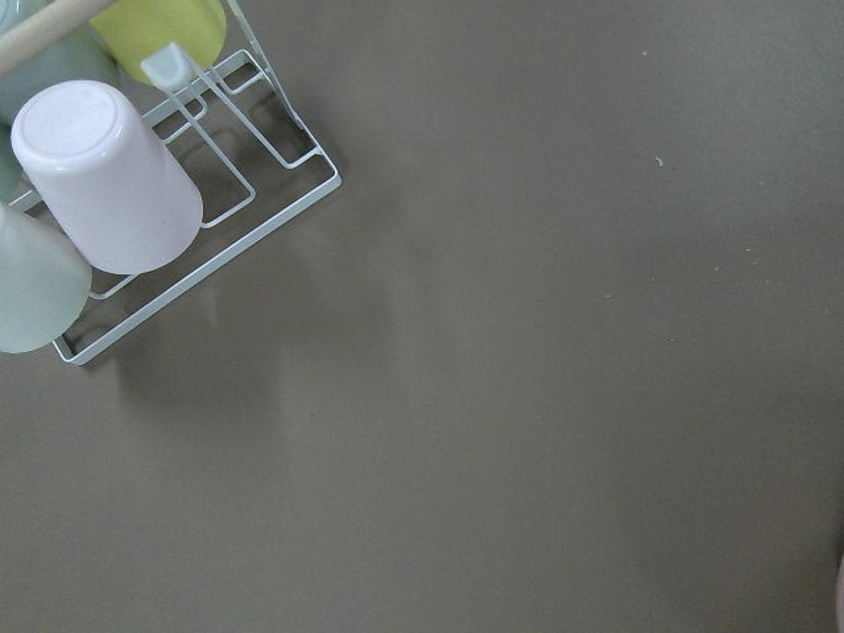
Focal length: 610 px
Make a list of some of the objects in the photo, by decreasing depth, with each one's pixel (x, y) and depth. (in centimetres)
1. white wire cup rack: [236, 111], 36.5 cm
2. white cup: [45, 284], 32.5 cm
3. white cup: [116, 190], 30.1 cm

